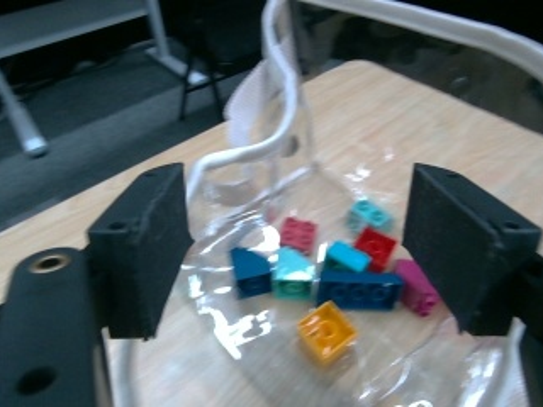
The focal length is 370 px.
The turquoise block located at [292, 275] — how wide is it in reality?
3.1 centimeters
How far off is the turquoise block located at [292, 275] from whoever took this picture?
28.4 centimeters
